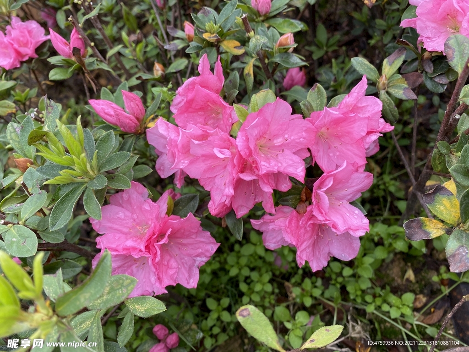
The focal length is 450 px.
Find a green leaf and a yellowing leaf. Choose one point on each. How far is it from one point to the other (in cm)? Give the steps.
Green leaf: at (85, 289), depth ≈ 21.8 cm
Yellowing leaf: at (424, 229), depth ≈ 28.4 cm
Gap in the image plane ≈ 19.4 cm
Depth gap = 28.4 - 21.8 = 6.6 cm
Total distance = sqrt(gap in the image plane^2 + depth gap^2) = sqrt(19.4^2 + 6.6^2) = 20.5 cm
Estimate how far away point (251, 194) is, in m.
0.287
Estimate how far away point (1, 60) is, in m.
0.392
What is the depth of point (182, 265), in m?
0.320
